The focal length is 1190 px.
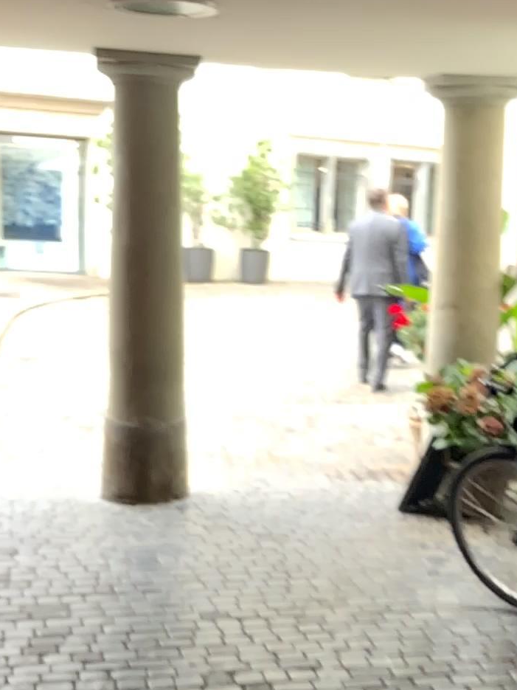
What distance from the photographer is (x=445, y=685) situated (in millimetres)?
3644

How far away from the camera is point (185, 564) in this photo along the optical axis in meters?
4.91

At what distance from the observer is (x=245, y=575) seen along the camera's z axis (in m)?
4.77

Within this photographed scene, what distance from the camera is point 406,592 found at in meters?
4.58
